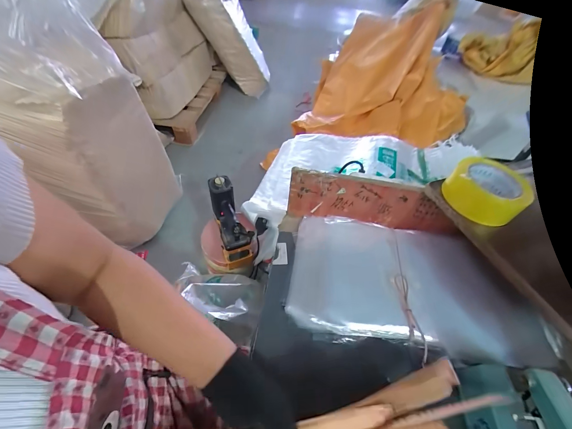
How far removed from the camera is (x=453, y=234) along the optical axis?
20.37 inches

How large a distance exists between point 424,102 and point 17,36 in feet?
4.77

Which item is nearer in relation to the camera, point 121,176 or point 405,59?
point 121,176

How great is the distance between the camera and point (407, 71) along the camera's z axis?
4.216 ft

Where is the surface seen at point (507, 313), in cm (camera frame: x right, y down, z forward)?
(38.1, 17.1, 45.6)

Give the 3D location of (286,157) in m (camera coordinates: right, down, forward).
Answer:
(0.001, -0.199, 0.926)

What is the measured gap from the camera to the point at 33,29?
67.9 centimetres

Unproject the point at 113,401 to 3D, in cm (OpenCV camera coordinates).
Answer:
(-15.0, 16.3, 22.9)

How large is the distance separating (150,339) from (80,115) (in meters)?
0.73

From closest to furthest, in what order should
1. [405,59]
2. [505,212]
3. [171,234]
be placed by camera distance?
[505,212] → [171,234] → [405,59]

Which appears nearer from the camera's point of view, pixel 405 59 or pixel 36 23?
pixel 36 23

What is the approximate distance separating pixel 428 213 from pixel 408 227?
0.150 feet

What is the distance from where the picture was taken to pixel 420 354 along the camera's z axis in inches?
16.14

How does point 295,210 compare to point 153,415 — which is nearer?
point 153,415

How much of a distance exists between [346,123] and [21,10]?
110.1 cm

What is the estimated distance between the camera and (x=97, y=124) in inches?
30.89

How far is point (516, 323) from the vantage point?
44.6 cm

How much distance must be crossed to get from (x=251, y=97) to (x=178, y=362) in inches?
70.82

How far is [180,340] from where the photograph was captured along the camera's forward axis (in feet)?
1.01

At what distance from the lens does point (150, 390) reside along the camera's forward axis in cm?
34.5

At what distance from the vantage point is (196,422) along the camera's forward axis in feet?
1.16

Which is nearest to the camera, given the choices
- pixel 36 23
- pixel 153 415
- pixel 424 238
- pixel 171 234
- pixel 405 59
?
pixel 153 415

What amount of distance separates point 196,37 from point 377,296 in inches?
73.97
